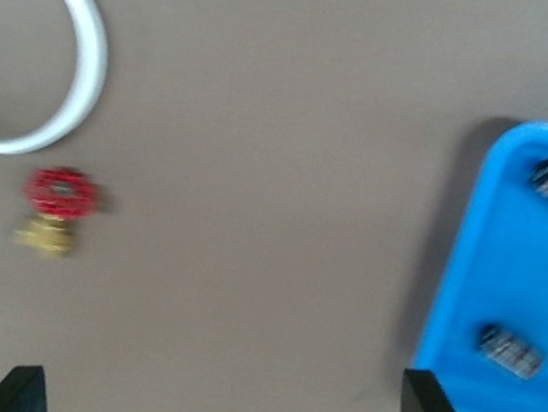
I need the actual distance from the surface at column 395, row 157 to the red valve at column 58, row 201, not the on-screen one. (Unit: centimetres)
26.9
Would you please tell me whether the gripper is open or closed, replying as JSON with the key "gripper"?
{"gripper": "open"}
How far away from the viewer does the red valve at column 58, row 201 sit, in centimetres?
46.6
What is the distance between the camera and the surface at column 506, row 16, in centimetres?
45.1
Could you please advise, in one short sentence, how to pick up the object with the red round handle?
Please grip it firmly by its brass body or across the red handwheel, and lift it gently.
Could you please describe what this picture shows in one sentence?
The picture shows a slightly blurry view of a plain greyish-brown surface with a brass valve that has a red handwheel, part of a white curved object, and a blue tray holding small dark and silvery items, with dark gripper tips at the bottom corners.
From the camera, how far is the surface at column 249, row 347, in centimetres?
54.4
